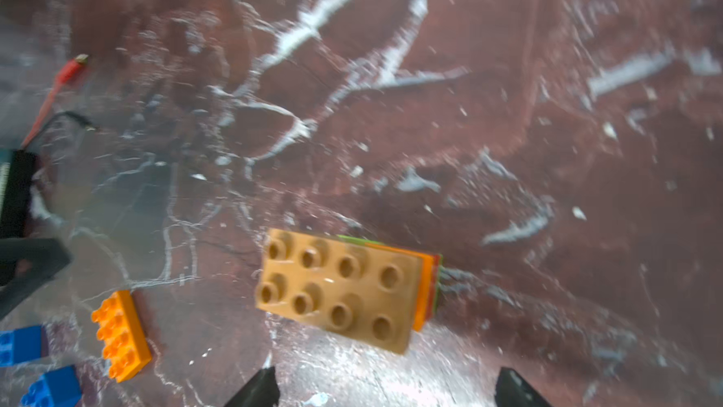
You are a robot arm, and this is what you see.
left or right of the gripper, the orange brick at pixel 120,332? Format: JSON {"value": "left"}
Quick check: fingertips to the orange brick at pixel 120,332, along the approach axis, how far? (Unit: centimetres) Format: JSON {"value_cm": 10.4}
